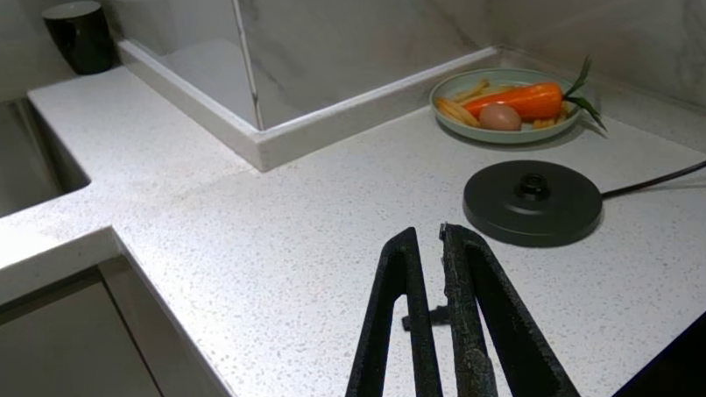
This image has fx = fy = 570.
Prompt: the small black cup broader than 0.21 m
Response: No.

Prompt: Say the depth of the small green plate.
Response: The small green plate sits about 0.678 m away.

